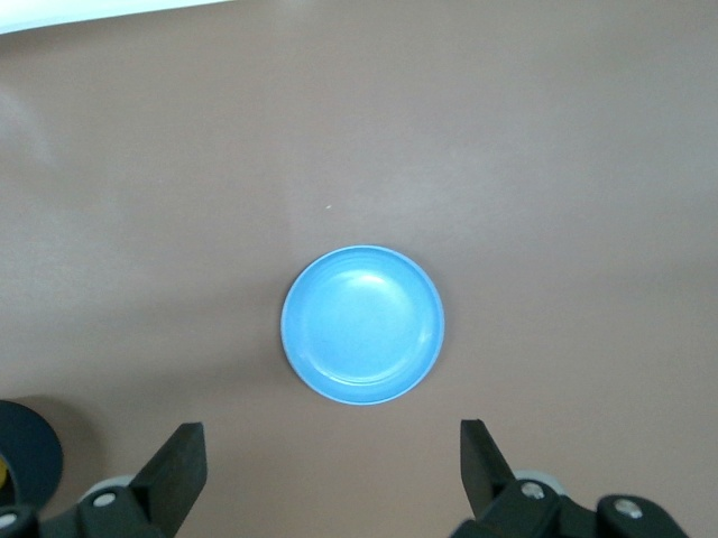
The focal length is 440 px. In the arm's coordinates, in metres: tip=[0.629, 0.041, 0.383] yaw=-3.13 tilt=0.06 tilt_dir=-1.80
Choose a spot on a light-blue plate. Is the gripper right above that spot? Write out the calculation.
Light-blue plate: pixel (362, 314)
Spot straight below the gripper: (345, 301)
Gap right in the picture: about 0.021 m
Gap up in the picture: about -0.017 m
Picture right, in the arm's axes = (cos(yaw), sin(yaw)) = (cos(-3.13), sin(-3.13)) = (-1.000, -0.012)
Picture up, in the arm's axes = (-sin(yaw), cos(yaw)) = (0.012, -1.000)
Move = gap right * picture right + gap up * picture up = 0.021 * (-1.000, -0.012) + (-0.017) * (0.012, -1.000) = (-0.021, 0.017) m
Goal = tip + move = (0.629, 0.041) + (-0.021, 0.017) = (0.608, 0.058) m
Length of the move = sqrt((-0.021)^2 + 0.017^2) = 0.027 m
Lined up (within 0.02 m)? 0.027 >= 0.02, so no
